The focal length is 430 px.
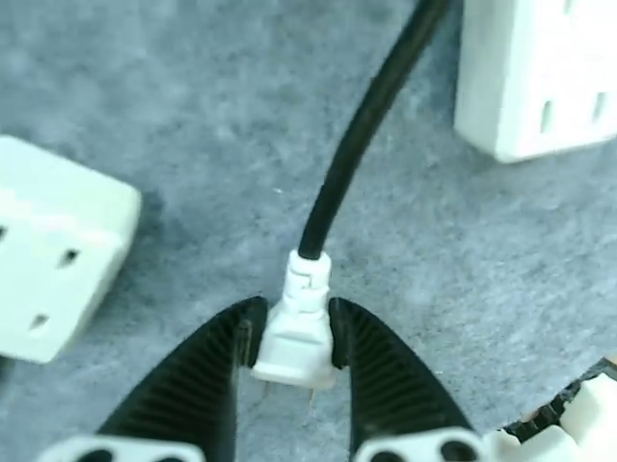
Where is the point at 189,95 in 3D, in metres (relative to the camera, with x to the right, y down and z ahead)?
(-0.029, -0.030, 0.096)

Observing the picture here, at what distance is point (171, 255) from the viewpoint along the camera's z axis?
11.8cm

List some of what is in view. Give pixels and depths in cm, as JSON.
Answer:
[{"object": "plug", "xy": [298, 338], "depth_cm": 11.6}]

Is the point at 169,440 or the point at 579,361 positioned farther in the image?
the point at 579,361

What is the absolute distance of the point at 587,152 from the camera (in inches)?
4.75

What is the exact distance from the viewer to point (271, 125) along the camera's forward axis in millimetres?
103

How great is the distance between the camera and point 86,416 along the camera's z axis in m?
0.149

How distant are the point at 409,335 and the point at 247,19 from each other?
0.363 ft

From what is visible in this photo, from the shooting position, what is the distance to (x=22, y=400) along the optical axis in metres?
0.141

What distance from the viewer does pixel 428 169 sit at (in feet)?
0.380

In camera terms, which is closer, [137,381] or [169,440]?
[169,440]

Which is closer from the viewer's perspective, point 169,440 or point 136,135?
point 169,440

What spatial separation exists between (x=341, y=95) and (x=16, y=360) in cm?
12.3

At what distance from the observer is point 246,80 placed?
0.315ft

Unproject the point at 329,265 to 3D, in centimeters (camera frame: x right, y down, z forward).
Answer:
(0.2, 0.9, 11.3)

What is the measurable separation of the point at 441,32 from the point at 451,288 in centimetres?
7.9

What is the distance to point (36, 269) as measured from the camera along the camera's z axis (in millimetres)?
90
